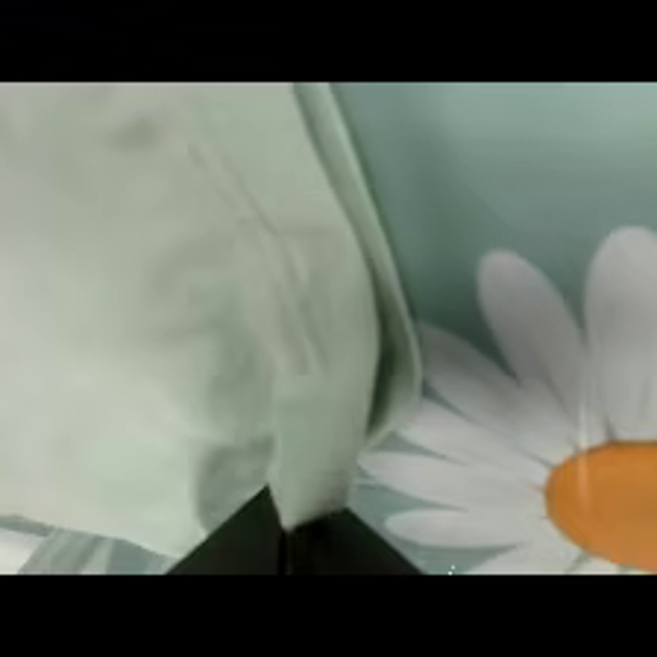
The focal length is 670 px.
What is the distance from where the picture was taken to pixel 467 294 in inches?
5.12

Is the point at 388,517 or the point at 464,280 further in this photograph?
the point at 388,517

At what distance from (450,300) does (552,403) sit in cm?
3.1

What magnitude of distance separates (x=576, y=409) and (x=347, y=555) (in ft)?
0.183

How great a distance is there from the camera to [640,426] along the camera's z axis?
0.135 m

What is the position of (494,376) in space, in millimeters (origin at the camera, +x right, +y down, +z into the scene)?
(44, 2, 141)

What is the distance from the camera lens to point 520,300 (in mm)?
127

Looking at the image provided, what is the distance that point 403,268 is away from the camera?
0.133 meters

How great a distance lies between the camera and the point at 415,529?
0.184 meters

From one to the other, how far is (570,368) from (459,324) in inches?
0.91

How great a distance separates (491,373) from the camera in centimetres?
14.1

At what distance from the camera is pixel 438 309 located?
0.443ft

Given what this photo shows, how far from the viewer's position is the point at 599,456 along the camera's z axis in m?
0.144

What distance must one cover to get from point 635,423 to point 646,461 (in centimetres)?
1.1

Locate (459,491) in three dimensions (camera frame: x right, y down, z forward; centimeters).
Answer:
(4.3, 3.2, 16.8)

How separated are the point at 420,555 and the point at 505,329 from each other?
0.282 ft

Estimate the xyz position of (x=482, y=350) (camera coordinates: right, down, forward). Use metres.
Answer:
(0.040, -0.003, 0.138)

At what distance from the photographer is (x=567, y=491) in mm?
153
